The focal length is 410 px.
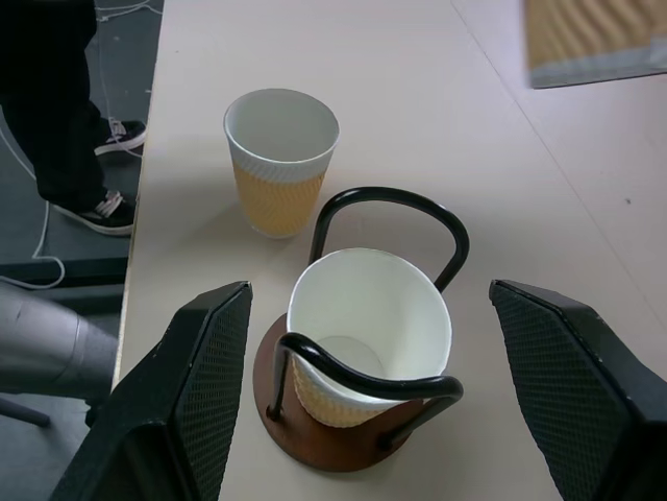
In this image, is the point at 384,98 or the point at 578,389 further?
the point at 384,98

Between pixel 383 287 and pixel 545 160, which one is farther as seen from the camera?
pixel 545 160

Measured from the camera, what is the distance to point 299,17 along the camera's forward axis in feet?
1.667

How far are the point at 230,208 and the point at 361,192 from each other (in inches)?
6.69

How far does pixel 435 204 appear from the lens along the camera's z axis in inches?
7.46

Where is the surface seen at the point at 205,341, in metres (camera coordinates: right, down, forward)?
(-0.021, 0.016, 0.071)

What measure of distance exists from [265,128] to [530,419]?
0.848 ft

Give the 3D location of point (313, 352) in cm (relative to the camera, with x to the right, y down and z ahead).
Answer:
(-0.5, 3.5, 14.4)

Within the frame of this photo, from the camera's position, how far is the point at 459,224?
18.8 centimetres

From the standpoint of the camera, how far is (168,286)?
0.933ft

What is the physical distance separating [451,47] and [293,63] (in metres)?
0.221

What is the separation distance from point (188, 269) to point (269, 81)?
237mm

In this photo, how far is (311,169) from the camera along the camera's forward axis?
0.257 meters

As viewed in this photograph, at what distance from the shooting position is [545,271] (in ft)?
1.131

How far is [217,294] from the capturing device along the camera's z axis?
89mm

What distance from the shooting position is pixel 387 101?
0.441 meters

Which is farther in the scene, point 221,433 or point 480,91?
point 480,91

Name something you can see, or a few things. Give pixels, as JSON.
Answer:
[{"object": "wire cup holder", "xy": [350, 438]}]
